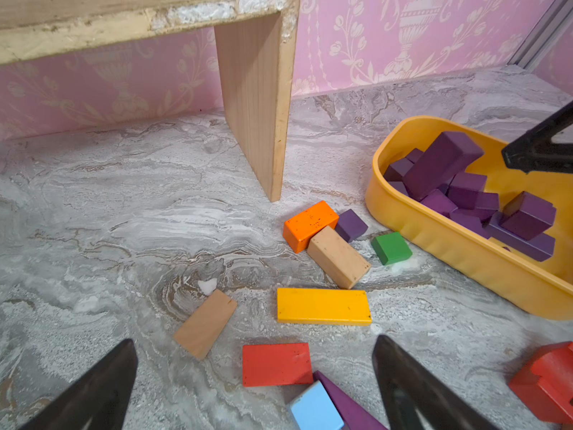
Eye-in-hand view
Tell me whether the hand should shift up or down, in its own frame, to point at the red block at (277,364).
down
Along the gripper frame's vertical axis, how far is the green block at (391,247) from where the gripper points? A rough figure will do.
7 cm down
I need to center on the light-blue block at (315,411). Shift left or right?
right
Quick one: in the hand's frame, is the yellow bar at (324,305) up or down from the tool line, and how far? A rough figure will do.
10 cm down
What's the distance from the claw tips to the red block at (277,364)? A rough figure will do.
14 cm
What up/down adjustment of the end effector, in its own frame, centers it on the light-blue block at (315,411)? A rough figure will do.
12 cm down
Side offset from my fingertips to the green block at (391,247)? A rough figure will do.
15 cm right
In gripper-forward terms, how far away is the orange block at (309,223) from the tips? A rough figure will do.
18 cm
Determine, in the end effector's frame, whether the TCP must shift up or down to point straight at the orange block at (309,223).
down
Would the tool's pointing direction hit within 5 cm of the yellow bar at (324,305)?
no
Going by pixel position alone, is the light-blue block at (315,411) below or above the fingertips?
below
